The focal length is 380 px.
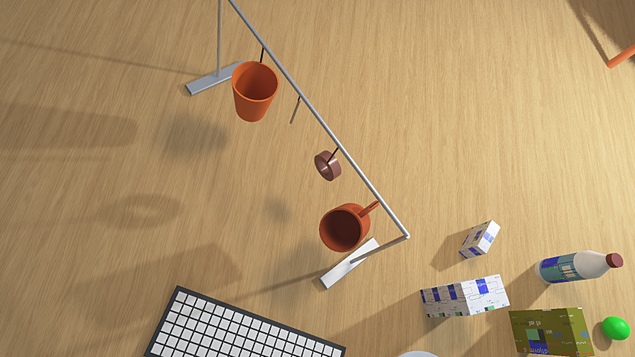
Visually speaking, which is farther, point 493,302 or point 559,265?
point 559,265

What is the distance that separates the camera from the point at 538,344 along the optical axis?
81.5cm

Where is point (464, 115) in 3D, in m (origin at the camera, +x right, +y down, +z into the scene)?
(0.418, -0.178, 1.086)

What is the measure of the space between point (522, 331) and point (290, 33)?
92.6cm

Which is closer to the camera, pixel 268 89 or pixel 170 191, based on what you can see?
pixel 268 89

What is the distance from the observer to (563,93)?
4.020 feet

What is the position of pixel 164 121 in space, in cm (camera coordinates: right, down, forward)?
(-34.2, -12.8, 85.5)

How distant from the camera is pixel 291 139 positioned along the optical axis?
0.92m

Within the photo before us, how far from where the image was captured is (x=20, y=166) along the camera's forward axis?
74.8 centimetres

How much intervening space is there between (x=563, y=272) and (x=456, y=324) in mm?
283

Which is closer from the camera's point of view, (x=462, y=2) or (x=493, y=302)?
(x=493, y=302)

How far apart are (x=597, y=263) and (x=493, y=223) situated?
0.709ft

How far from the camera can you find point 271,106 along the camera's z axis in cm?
93.8

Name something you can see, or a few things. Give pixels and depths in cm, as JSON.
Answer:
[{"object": "box", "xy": [479, 239], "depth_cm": 87.2}, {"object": "bottle", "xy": [576, 266], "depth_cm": 85.2}, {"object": "mug", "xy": [345, 227], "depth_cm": 73.7}]

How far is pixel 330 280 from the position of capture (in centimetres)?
81.1

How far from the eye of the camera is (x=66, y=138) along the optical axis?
2.588ft

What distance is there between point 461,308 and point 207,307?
48.6cm

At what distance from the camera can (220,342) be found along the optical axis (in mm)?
713
